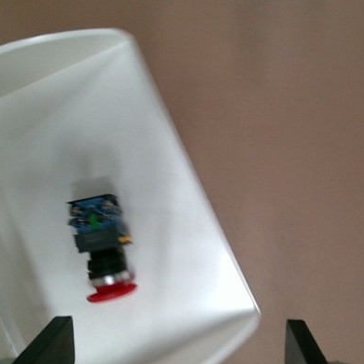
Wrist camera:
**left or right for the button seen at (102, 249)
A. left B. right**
A

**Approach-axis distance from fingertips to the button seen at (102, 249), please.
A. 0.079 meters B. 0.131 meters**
B

